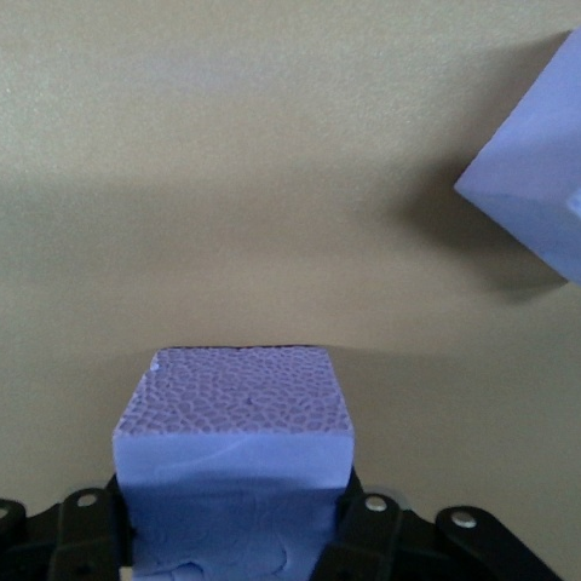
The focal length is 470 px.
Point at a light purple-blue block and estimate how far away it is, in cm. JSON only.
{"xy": [234, 438], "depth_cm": 11.4}
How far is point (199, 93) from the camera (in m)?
0.141
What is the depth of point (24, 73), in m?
0.138
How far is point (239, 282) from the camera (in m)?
0.160
